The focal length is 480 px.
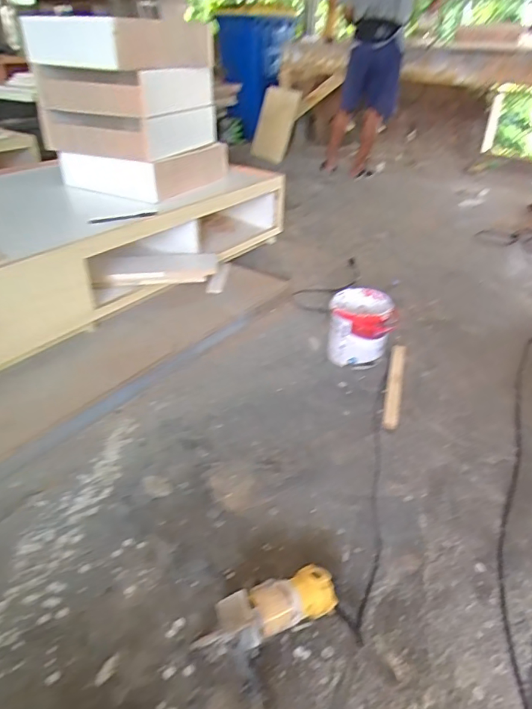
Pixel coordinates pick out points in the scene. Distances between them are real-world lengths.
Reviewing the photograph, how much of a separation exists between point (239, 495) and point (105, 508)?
0.286 m

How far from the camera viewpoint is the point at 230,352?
1.476 metres

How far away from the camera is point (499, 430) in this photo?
1.225 meters

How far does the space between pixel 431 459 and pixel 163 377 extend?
2.447 ft

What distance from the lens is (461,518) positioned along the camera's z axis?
1005 millimetres

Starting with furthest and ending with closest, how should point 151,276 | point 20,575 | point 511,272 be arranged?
point 511,272, point 151,276, point 20,575

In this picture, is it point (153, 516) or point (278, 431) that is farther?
point (278, 431)

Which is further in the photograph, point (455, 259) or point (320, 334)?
point (455, 259)

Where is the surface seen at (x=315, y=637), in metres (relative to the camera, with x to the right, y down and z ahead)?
(0.084, 0.482, 0.809)

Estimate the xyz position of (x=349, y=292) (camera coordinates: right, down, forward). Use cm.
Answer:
(25.7, -19.1, 145.8)

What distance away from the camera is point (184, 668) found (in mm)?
769

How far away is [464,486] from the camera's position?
1078 mm

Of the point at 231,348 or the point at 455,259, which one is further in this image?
the point at 455,259

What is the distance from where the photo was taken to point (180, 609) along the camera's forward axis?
84.1 centimetres

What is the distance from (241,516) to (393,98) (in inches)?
95.07

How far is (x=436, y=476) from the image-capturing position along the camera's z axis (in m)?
1.095

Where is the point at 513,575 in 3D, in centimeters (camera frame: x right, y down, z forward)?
(47.1, 42.0, 90.6)

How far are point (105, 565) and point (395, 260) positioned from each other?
1.654 m

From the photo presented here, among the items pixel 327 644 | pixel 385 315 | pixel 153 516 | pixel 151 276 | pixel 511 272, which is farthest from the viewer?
pixel 511 272

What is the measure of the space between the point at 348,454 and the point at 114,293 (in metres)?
0.906

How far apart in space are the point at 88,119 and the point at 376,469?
1430 mm

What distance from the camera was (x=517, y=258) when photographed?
208.8 centimetres

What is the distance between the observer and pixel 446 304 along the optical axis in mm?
1742
